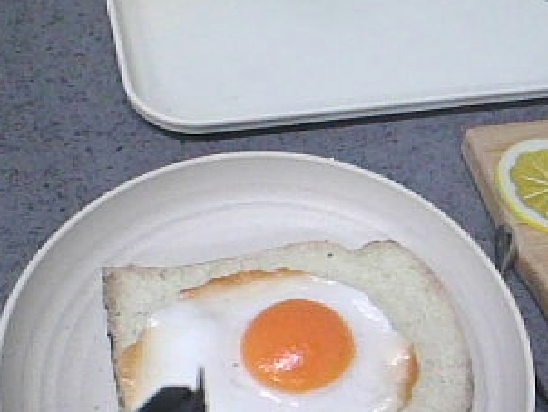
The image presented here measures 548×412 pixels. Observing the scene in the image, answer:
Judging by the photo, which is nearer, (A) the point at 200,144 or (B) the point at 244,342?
(B) the point at 244,342

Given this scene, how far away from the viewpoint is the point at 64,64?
0.46 m

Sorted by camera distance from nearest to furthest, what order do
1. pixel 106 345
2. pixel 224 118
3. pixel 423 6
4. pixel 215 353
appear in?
pixel 215 353 < pixel 106 345 < pixel 224 118 < pixel 423 6

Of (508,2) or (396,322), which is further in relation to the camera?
(508,2)

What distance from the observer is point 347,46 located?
19.34 inches

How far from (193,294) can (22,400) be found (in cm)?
6.9

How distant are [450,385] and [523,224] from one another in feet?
0.32

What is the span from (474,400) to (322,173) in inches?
4.74

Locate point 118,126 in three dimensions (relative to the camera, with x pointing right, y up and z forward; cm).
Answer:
(-7.3, 3.8, 43.8)

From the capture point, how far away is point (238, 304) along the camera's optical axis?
1.137 feet

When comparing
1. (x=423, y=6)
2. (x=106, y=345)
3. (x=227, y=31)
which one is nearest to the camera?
(x=106, y=345)

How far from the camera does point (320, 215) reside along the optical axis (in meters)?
0.40

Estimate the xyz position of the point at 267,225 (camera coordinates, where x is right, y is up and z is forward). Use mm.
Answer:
(-3, -9, 396)

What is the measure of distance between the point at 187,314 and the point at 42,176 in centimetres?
11.6

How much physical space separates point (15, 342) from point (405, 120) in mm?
222

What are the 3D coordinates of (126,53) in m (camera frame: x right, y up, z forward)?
(-0.073, 0.076, 0.464)

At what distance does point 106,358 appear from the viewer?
352 mm

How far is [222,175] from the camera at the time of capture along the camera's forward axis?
15.58 inches

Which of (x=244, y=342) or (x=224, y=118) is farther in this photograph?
(x=224, y=118)

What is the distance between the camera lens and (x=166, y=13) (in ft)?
1.61

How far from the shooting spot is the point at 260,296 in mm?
349

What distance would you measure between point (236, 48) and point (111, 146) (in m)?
0.09

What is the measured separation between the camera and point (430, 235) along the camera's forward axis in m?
0.38
